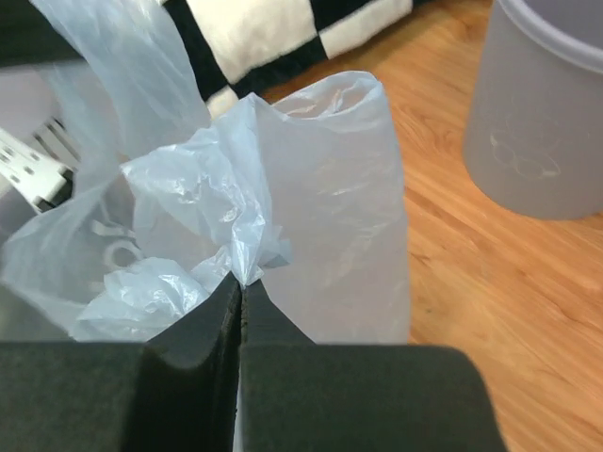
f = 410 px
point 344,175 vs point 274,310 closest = point 274,310
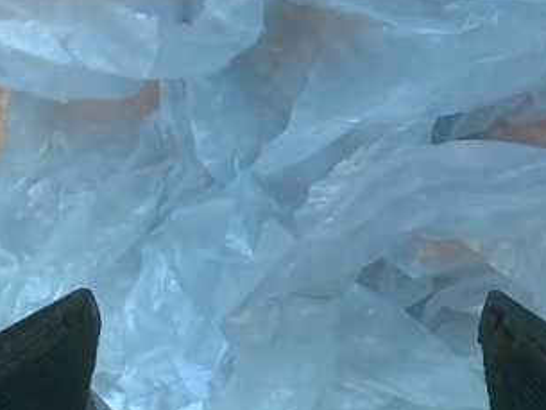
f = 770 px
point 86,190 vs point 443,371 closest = point 443,371
